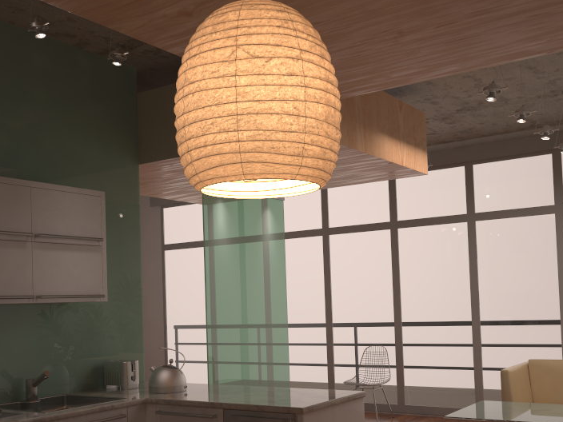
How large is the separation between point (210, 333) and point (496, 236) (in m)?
3.97

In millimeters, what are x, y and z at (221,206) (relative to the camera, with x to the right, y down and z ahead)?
(-558, -37, 6546)

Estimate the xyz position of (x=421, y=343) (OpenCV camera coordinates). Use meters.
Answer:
(1.76, 1.67, 8.83)

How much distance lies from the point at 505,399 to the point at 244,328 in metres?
2.51

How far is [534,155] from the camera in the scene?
8295 millimetres

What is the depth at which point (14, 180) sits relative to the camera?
4227 millimetres

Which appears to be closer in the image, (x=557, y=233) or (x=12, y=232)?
(x=12, y=232)

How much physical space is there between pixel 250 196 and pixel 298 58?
17.3 inches

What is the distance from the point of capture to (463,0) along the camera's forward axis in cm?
324

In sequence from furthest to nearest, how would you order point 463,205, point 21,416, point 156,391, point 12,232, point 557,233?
point 463,205 > point 557,233 > point 156,391 > point 12,232 > point 21,416

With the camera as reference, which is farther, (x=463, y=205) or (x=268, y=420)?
(x=463, y=205)

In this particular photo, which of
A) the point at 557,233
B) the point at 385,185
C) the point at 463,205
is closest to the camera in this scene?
the point at 557,233

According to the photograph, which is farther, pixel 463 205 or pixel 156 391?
pixel 463 205

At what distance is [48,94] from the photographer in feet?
16.4

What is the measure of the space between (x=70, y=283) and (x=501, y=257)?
219 inches

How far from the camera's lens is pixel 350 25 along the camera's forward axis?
348cm

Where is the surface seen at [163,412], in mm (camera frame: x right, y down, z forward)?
(-737, 1258, 4303)

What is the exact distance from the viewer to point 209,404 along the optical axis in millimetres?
4156

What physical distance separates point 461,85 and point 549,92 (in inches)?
38.4

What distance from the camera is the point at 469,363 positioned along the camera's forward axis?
8.46 meters

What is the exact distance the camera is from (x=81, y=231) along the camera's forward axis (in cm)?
461

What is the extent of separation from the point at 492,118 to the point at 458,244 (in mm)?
1678

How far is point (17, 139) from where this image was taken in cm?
473
